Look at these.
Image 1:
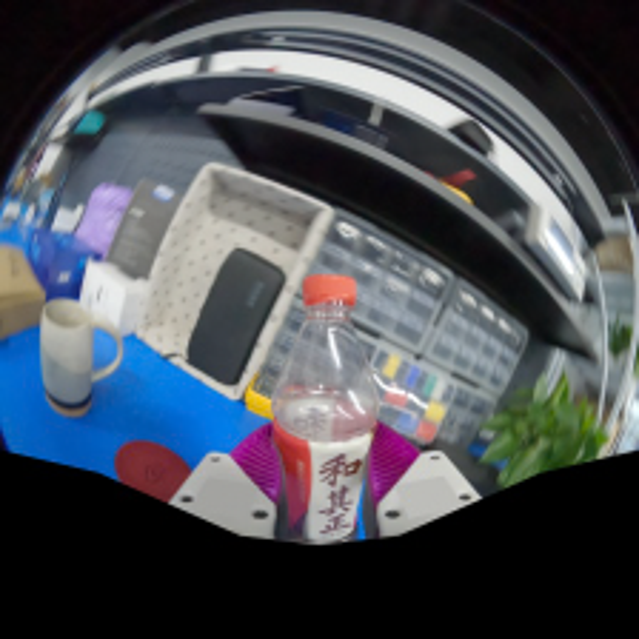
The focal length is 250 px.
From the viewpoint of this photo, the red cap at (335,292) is 11.4cm away.
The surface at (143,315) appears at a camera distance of 37.3cm.
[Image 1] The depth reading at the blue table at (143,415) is 23.0cm.
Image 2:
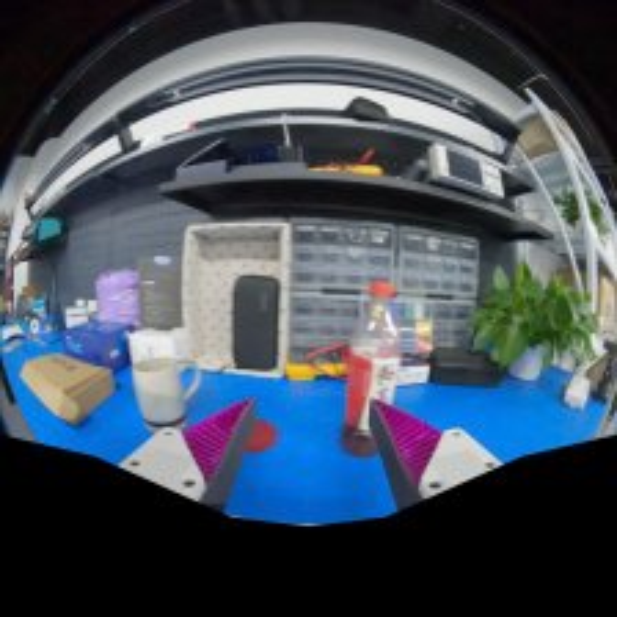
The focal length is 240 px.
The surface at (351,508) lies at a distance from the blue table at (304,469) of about 8.6cm.
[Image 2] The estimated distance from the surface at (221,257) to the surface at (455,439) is 60.6cm.
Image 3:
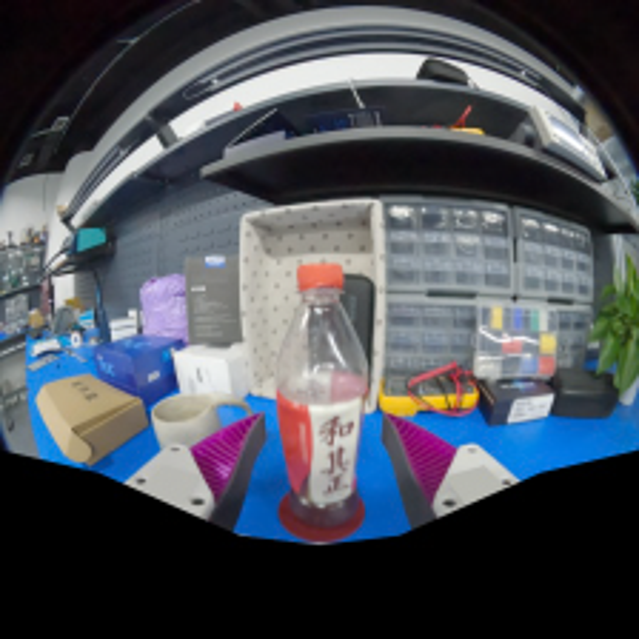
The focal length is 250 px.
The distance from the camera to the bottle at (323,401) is 12.8cm.
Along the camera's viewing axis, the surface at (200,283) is 48.8cm out.
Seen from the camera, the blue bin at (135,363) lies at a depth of 35.8cm.
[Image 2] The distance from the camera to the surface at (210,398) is 41.7cm.
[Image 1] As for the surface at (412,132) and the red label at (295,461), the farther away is the surface at (412,132).
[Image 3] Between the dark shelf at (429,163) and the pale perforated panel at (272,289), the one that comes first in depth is the dark shelf.
